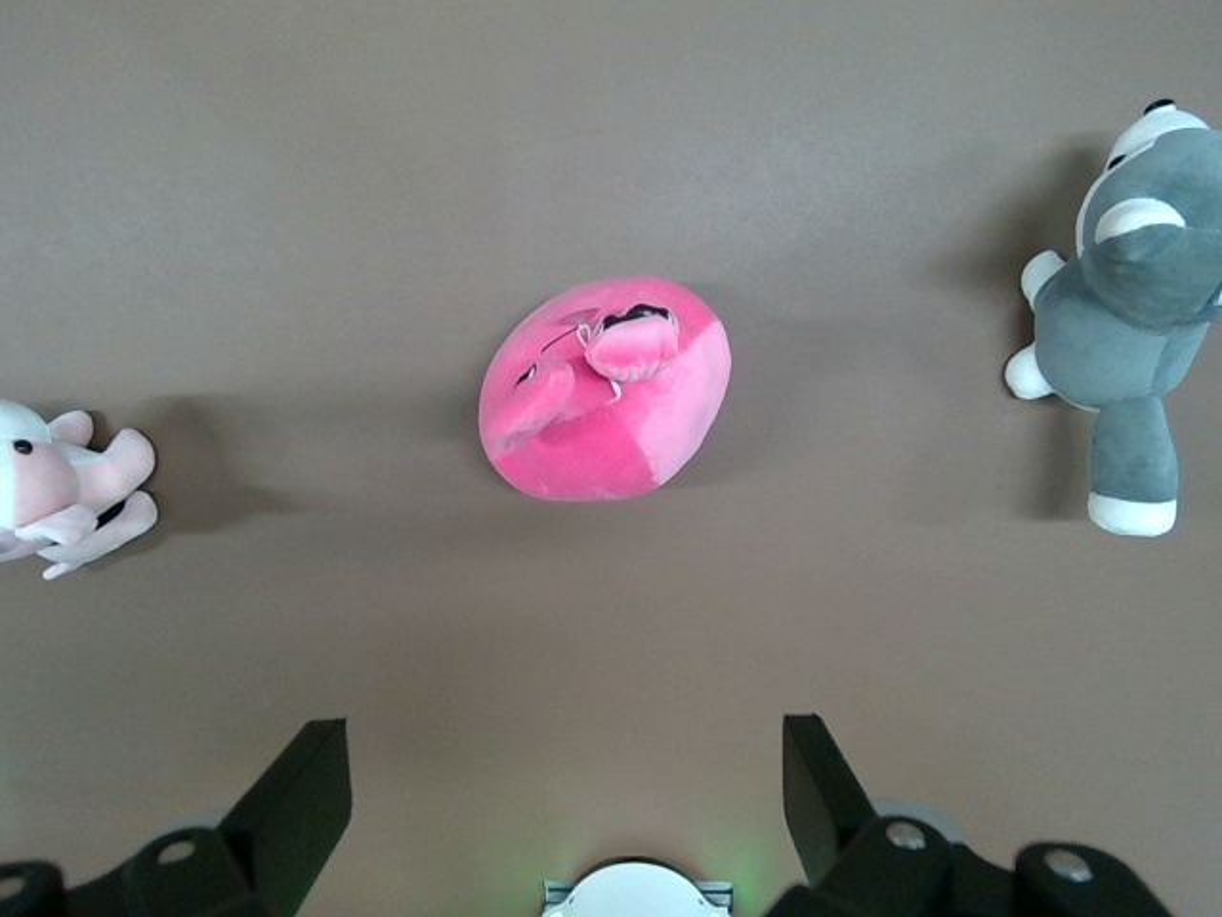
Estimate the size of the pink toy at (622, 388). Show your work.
Actual span ~ 16.7 cm
Edges: (482, 388), (724, 388)
Span in pixels = 724 - 482 = 242 px
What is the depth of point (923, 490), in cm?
60.7
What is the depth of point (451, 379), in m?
0.604
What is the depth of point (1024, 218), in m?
0.554
